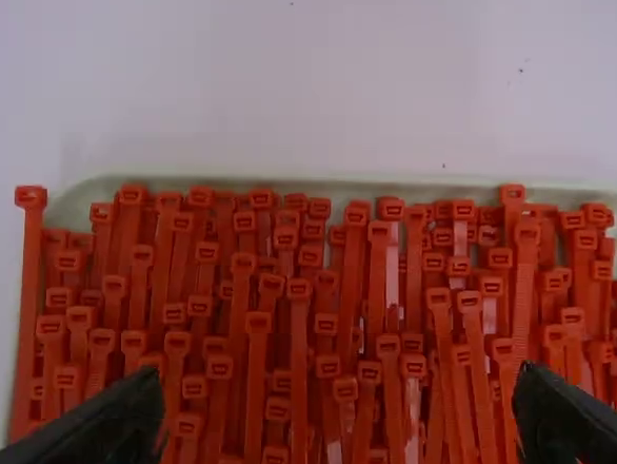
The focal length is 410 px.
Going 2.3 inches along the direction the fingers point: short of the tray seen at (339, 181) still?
yes
